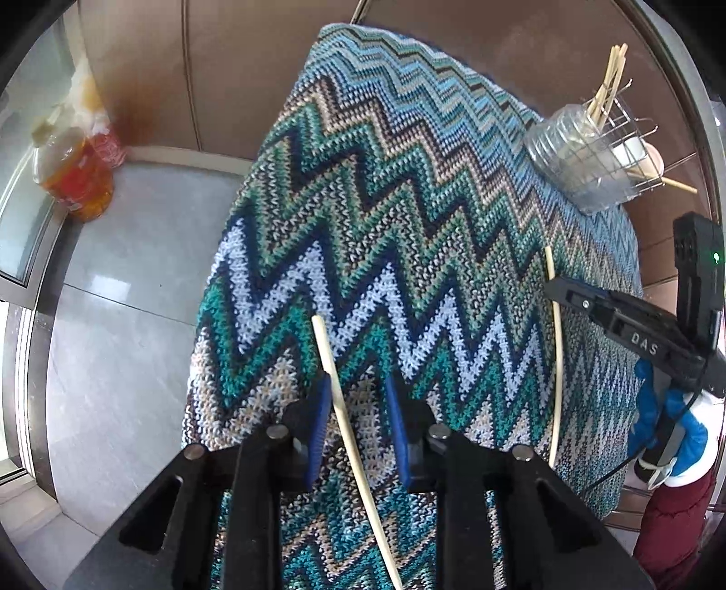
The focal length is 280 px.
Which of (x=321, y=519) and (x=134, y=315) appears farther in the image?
(x=134, y=315)

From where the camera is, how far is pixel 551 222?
0.712 ft

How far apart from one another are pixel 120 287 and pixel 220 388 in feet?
2.054

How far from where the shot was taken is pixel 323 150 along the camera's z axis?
0.146 m

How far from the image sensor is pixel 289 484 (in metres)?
0.065

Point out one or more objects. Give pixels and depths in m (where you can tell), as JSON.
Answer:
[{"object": "bottle", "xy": [75, 177]}, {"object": "tiled floor", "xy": [127, 291], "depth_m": 0.483}, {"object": "desk", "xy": [409, 191], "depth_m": 0.165}]

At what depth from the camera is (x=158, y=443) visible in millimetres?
451

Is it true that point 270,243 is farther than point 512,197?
No

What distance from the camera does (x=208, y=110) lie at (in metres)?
0.375

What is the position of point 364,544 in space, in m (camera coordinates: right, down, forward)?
(0.003, 0.138, 0.117)

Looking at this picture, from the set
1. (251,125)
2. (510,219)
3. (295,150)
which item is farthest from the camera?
(251,125)

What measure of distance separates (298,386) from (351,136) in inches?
5.92

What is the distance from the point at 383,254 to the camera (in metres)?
0.152

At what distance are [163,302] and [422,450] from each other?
636 mm

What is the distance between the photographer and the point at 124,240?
0.491 m

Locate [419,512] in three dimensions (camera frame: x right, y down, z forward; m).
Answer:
(0.036, 0.124, 0.131)

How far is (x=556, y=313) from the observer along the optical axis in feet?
0.629

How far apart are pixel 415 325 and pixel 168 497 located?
137mm
